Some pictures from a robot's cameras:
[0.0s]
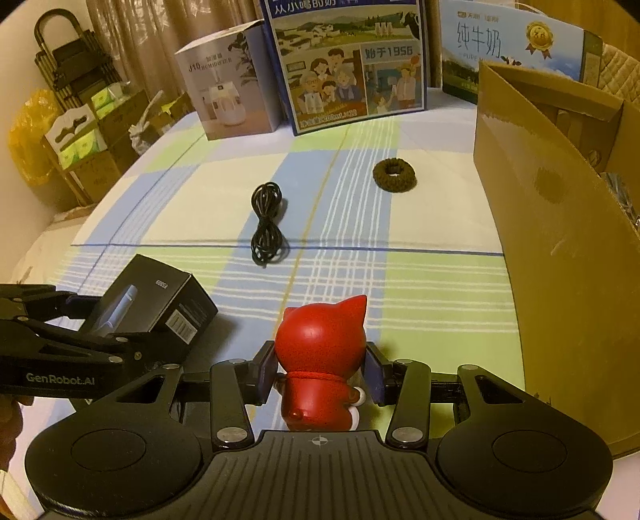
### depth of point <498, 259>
8.6 inches.

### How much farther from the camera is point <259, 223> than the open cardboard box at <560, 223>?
6.4 inches.

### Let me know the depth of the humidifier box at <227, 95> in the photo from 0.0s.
15.2 inches.

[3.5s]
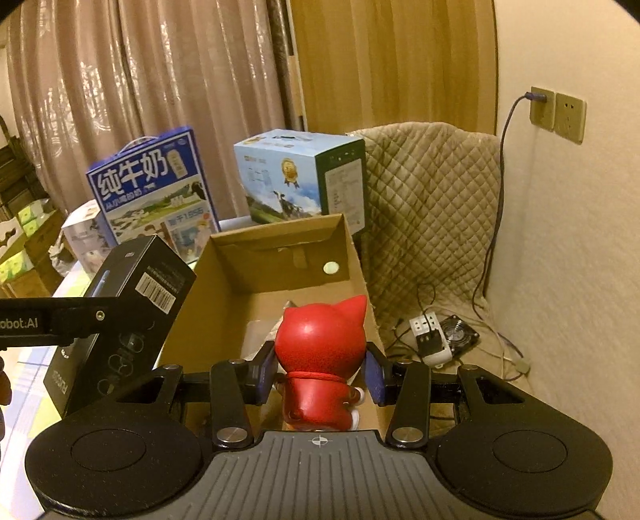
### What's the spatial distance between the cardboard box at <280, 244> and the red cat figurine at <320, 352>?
13.5 inches.

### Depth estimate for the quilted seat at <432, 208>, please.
27.3 inches.

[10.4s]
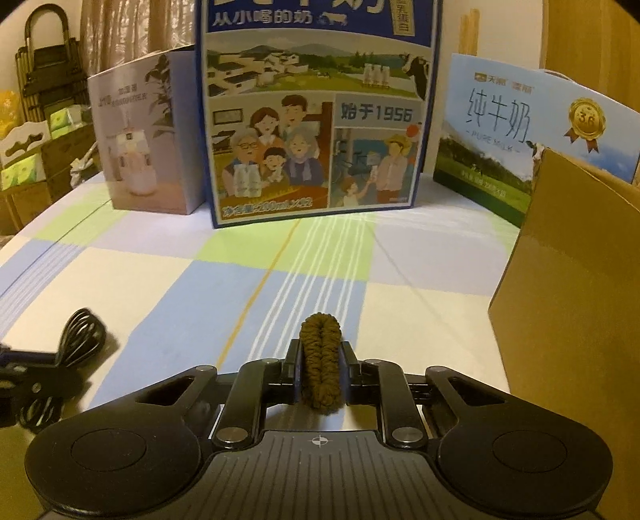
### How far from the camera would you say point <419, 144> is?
10.9 inches.

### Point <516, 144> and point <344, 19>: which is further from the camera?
Point <516, 144>.

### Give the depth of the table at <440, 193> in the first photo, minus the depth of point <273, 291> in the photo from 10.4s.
2.6 inches.

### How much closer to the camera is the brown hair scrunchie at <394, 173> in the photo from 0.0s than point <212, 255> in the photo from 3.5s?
5.0 inches.

